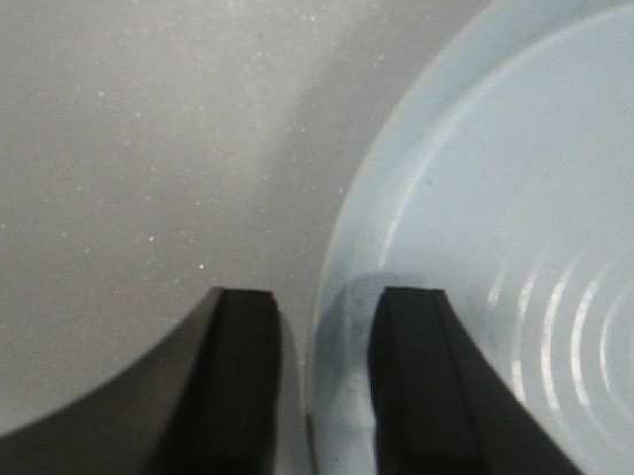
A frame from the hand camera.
Of the plate @ column 561, row 187 and the point at column 193, row 331, the one farther from the camera is the plate @ column 561, row 187.
Comparing how far the point at column 507, row 428 and the point at column 113, row 242 are from the camera, the farther is the point at column 113, row 242.
A string stretched from the point at column 113, row 242 to the plate @ column 561, row 187 would measure ninety-eight millimetres.
